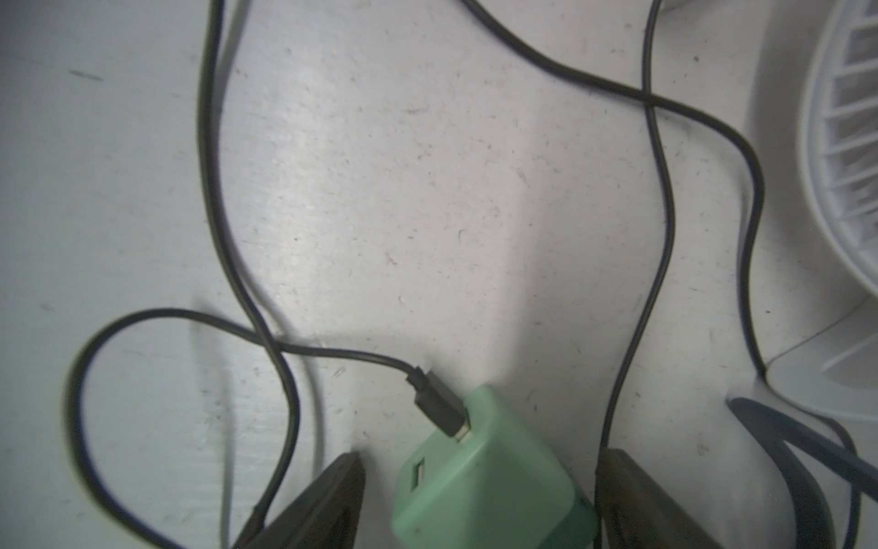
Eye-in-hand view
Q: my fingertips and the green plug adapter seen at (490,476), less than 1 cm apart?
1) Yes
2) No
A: 2) No
